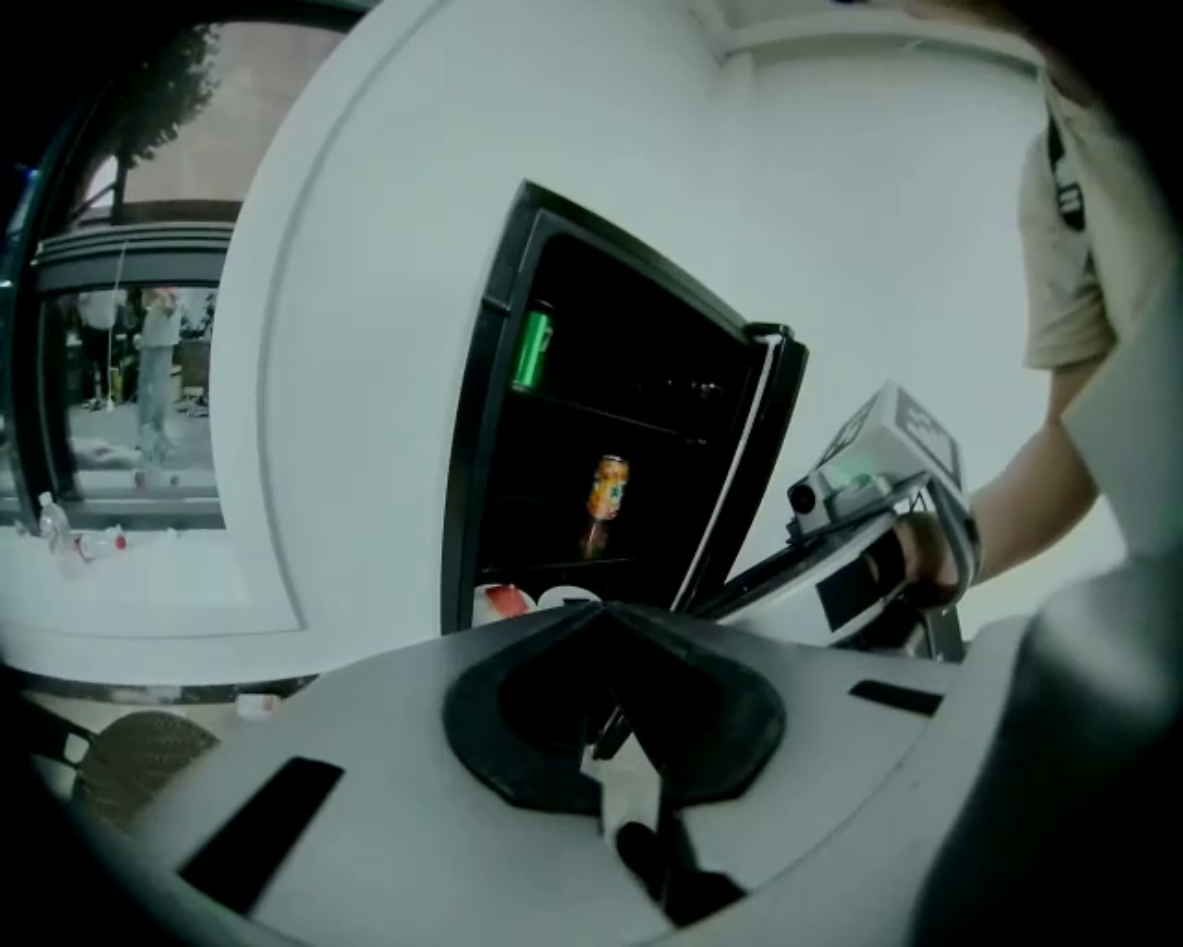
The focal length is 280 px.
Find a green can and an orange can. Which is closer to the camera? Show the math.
Green can: pixel (535, 348), depth ≈ 33.3 cm
Orange can: pixel (605, 489), depth ≈ 49.7 cm
Compare the depths: 33.3 < 49.7
Closer to the camera: green can
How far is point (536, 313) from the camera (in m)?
0.316
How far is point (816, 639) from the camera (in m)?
0.078
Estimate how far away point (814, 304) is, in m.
0.550
